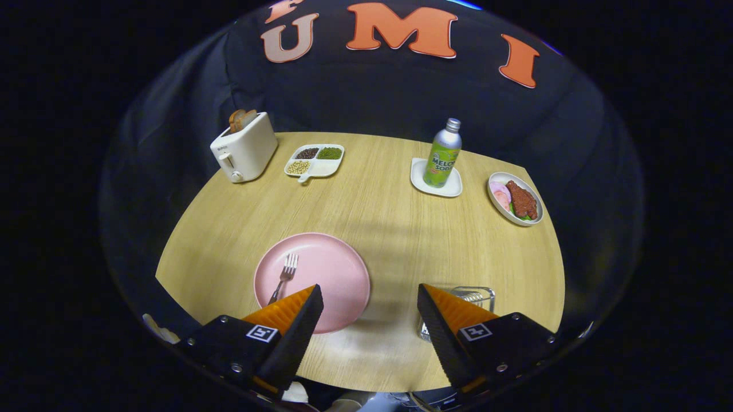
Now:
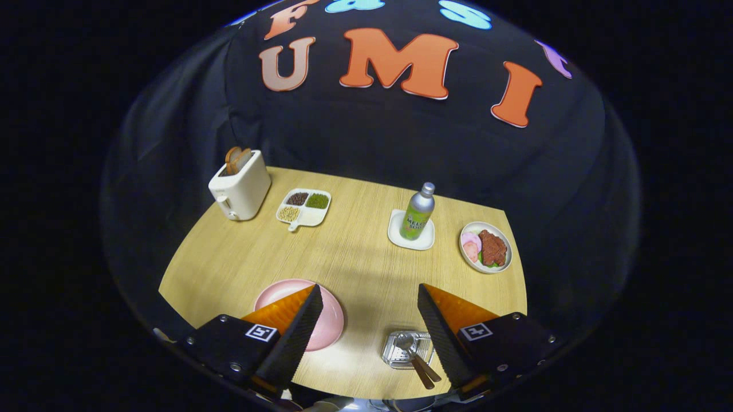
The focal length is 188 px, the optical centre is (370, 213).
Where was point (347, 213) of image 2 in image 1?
[363, 163]
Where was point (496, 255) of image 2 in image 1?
[527, 206]
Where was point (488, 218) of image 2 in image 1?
[511, 172]
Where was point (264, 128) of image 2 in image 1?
[268, 100]
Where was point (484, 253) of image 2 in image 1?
[515, 203]
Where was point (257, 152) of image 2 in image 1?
[263, 113]
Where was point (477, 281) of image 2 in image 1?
[512, 234]
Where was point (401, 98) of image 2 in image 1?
[409, 58]
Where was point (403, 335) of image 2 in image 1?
hidden
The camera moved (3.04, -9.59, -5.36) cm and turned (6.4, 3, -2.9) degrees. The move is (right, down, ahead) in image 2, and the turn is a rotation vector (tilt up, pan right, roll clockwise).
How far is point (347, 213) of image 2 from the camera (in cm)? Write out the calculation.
Match in image 1: (363, 163)
Lens distortion: too large to triangulate
Depth ≈ 55.9 cm
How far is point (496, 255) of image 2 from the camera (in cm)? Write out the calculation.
Match in image 1: (527, 206)
Lens distortion: too large to triangulate
Depth ≈ 43.2 cm
